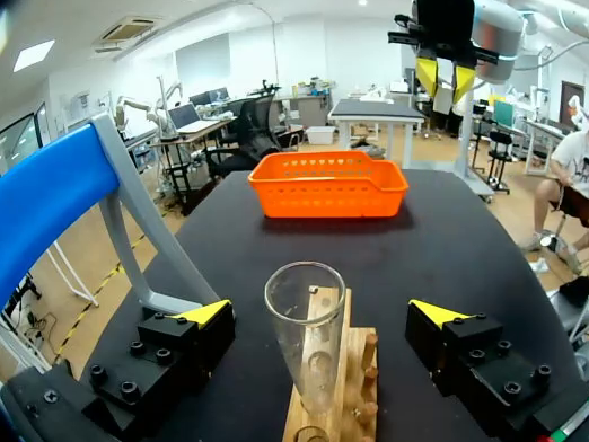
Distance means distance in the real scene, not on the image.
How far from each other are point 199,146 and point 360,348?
10.502ft

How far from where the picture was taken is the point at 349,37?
12.259ft

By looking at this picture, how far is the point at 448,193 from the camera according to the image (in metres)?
0.486

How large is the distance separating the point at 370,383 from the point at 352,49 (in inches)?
208.90

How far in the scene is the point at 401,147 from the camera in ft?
10.504

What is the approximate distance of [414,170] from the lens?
607 millimetres

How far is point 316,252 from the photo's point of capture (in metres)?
0.382

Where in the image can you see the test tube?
(307, 330)

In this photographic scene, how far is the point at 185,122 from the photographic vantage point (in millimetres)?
1949

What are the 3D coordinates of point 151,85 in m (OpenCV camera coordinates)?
(-3.548, -3.210, 4.339)

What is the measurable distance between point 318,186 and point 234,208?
217 millimetres

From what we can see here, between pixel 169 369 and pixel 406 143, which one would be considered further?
pixel 406 143

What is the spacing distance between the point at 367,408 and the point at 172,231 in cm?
215.5

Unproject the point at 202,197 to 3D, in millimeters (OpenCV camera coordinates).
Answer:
(-957, -234, 2352)

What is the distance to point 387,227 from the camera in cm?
41.1

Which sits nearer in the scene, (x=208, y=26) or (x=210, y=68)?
(x=208, y=26)

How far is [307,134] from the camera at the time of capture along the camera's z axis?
139.14 inches

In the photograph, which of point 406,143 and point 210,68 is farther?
point 210,68
